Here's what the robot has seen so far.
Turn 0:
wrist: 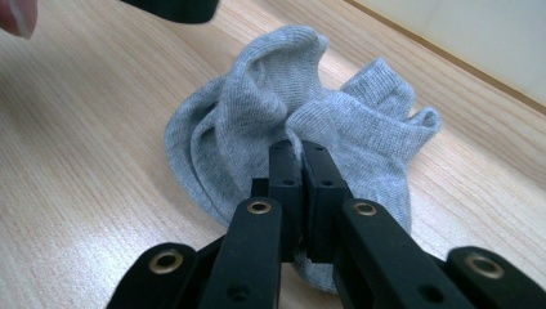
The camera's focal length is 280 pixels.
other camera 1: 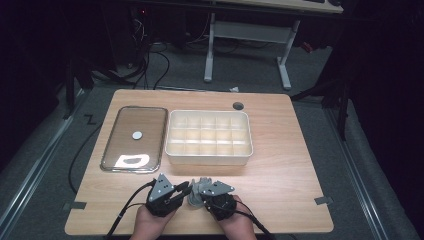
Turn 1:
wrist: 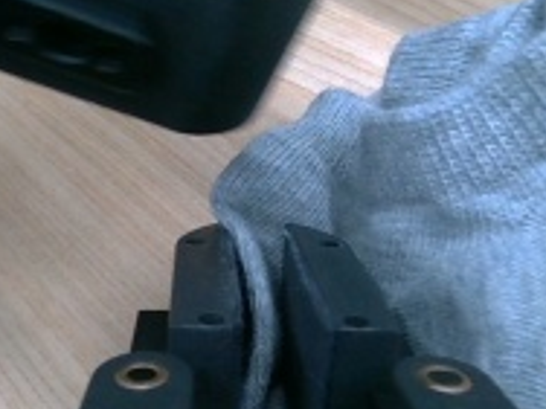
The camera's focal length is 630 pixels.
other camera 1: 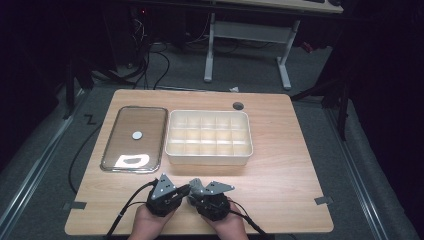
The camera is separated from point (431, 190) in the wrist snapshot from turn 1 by 9.0 cm.
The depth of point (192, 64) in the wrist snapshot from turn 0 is 15.0 cm.
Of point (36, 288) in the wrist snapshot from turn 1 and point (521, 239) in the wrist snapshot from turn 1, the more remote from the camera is point (36, 288) in the wrist snapshot from turn 1.
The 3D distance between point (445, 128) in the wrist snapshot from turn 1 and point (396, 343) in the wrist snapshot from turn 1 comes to 3.3 cm.
